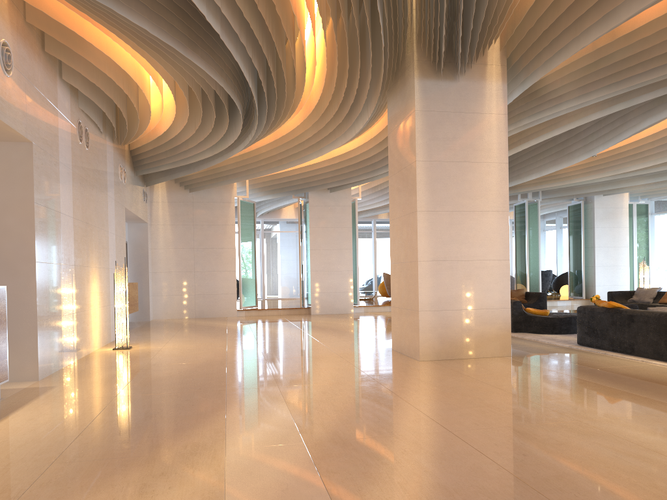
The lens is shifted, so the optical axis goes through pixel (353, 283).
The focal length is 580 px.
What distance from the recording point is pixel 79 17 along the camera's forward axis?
667 centimetres

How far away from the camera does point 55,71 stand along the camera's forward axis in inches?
283

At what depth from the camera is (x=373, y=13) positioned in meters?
8.19

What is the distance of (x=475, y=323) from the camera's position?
7.37 metres

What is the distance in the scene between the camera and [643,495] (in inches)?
108

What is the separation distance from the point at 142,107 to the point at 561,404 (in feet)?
31.5

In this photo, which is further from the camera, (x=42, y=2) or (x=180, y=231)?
(x=180, y=231)

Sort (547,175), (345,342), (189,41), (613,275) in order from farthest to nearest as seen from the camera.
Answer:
(613,275)
(547,175)
(345,342)
(189,41)

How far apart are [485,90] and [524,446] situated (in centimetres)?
519

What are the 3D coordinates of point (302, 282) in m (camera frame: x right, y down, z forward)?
(-1.57, -0.03, 17.77)

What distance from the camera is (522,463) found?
325cm

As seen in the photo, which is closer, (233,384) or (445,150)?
(233,384)

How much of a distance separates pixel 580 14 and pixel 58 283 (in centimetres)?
664

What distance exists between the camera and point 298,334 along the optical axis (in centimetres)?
1084

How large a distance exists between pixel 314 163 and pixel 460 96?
25.6ft

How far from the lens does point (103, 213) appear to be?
9.85 m

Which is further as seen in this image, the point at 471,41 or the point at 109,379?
the point at 471,41

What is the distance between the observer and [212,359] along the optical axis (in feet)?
25.3

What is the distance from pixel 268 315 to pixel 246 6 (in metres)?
11.6

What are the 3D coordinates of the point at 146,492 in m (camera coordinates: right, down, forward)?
(-1.05, 1.06, 2.92)

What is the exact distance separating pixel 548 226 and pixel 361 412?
23.5 metres

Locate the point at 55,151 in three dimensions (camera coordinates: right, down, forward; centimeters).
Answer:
(-367, -162, 709)

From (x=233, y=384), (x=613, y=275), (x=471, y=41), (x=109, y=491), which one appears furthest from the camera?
(x=613, y=275)
